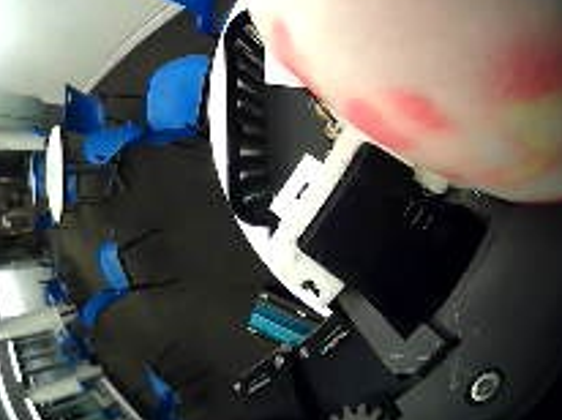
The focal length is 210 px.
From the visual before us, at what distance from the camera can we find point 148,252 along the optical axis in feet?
6.188

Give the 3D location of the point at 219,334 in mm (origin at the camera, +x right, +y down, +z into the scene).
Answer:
(-492, 1131, 1696)

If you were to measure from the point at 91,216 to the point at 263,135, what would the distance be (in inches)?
138.38

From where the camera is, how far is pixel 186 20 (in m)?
1.285

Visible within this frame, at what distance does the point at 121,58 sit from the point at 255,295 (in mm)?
3221

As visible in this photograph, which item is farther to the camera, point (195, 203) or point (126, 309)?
point (126, 309)

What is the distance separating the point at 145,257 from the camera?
1.925 metres

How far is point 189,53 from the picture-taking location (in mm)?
1332

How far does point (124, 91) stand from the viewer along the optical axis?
5.717 feet

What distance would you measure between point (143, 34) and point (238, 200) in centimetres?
272.5

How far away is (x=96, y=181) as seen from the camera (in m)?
2.221

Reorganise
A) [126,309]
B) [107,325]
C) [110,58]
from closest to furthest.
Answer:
[110,58] < [126,309] < [107,325]

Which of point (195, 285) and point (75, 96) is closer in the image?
point (75, 96)

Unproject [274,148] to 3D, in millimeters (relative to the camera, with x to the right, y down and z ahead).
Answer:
(-12, -122, 403)

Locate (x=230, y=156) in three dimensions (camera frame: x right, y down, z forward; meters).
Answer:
(-0.075, -0.078, 0.296)

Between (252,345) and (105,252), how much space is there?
4.823 ft

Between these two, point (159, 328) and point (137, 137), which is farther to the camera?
point (159, 328)

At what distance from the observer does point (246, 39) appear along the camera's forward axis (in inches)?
11.68

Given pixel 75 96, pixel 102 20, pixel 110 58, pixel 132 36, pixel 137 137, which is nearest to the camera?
pixel 137 137

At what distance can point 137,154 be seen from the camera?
177.6 centimetres

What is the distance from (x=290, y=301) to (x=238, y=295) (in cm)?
114.8

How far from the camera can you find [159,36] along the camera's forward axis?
4.700 ft

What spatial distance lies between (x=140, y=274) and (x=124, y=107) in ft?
6.436
